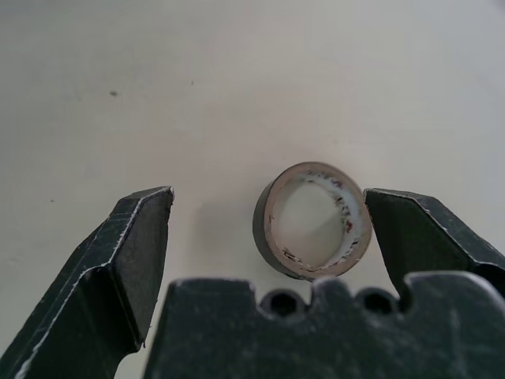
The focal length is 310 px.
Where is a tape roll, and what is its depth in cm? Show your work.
Location: (346, 195)
Endpoints: (267, 262), (357, 185)
Size in the image = sqrt((357 - 267)^2 + (262 - 185)^2) = 118 px
True size: about 5.3 cm
Depth = focal length * true size / size in the image = 310 * 5.3 / 118 = 13.9 cm
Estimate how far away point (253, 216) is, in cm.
13.7
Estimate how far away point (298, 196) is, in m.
0.148
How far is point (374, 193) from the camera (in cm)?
9.8
